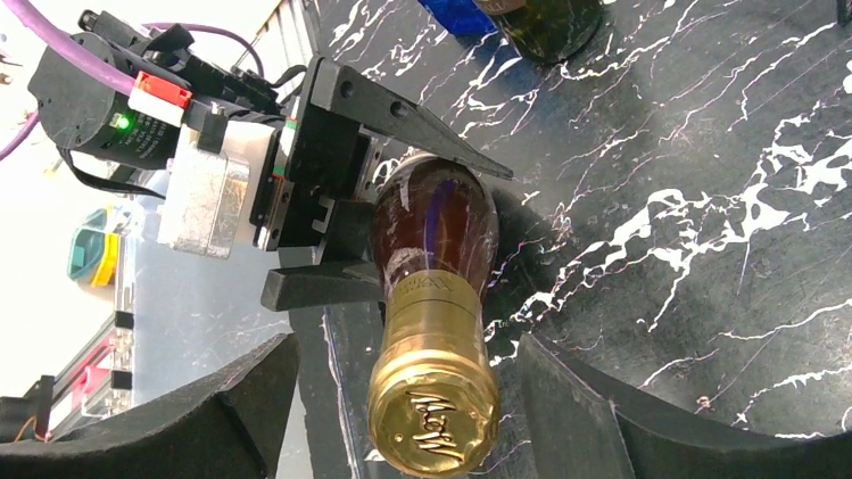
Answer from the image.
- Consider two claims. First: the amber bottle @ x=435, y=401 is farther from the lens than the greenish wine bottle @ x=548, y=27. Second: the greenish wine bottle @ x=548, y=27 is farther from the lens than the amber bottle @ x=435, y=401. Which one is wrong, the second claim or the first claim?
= the first claim
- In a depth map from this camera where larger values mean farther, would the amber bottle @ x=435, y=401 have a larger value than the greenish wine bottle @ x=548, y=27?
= no
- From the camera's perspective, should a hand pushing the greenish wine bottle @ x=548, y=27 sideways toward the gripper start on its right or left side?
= right
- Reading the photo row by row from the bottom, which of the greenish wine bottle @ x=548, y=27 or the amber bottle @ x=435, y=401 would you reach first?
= the amber bottle
